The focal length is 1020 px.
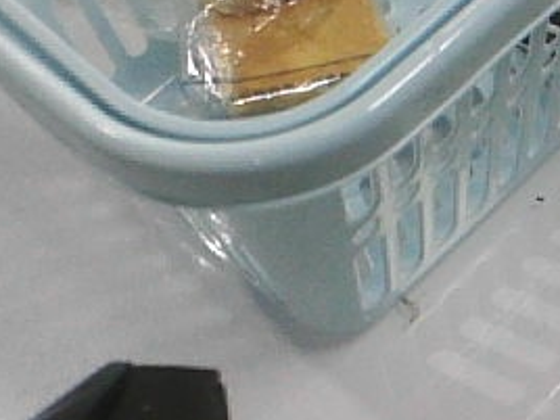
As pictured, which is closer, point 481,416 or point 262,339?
point 481,416

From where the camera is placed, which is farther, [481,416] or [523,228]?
[523,228]

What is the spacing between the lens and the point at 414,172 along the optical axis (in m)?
0.334

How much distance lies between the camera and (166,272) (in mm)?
453

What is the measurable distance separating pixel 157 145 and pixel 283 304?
0.543 feet

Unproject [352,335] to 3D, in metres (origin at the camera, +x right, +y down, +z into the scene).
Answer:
(0.029, 0.052, 0.421)

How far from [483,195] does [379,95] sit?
6.82 inches

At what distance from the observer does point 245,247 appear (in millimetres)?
358

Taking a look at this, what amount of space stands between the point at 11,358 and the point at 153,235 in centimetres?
7.6

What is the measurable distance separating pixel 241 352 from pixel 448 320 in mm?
86

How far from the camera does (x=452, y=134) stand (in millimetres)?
337

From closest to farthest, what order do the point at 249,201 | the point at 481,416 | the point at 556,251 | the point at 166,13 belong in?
the point at 249,201 < the point at 481,416 < the point at 556,251 < the point at 166,13

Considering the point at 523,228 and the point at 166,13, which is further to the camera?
the point at 166,13

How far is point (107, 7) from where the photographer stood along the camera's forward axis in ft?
1.496

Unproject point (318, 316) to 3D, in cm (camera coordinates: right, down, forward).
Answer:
(1.5, 4.1, 39.4)

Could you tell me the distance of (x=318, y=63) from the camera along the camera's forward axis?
16.86 inches

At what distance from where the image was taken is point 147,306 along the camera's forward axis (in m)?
0.446

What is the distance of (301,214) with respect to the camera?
0.309 meters

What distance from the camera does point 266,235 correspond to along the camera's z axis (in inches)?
12.91

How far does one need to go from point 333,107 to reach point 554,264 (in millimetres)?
203

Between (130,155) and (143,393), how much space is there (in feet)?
0.484

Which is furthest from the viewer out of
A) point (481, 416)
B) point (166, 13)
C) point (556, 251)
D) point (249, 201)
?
point (166, 13)

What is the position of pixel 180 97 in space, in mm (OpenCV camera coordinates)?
(-46, -53, 492)
